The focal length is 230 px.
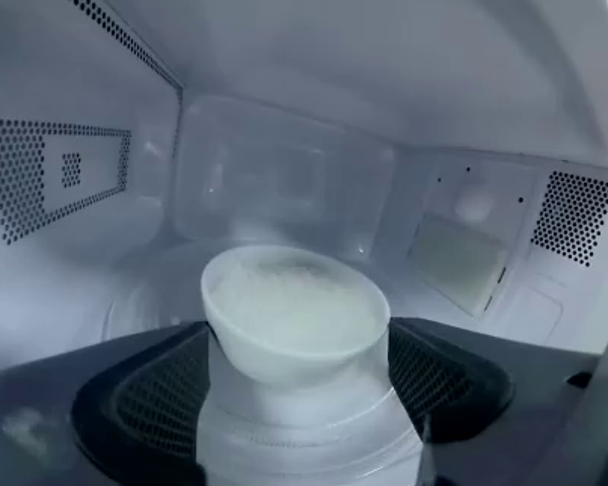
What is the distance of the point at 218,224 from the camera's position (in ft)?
0.864

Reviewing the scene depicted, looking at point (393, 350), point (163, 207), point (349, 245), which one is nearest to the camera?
point (393, 350)

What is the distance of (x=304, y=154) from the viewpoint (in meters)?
0.259

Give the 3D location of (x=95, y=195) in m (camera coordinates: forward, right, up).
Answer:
(0.122, -0.145, 0.029)

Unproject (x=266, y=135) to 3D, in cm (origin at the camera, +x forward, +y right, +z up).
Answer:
(24.1, -4.3, 12.4)

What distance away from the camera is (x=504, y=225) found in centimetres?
15.2

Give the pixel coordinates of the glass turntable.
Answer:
(122, 292)

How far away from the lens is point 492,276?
0.526 ft

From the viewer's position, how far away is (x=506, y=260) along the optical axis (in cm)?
14.9

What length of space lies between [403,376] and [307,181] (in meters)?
0.234

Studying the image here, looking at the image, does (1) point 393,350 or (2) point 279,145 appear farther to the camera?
(2) point 279,145

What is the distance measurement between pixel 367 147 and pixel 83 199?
29.6 centimetres

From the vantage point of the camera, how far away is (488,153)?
16.6 cm

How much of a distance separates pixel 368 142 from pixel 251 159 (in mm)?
152

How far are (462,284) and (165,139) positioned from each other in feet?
1.038

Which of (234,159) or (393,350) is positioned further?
(234,159)

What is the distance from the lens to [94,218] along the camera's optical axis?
0.411ft

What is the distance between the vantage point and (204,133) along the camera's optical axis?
222mm
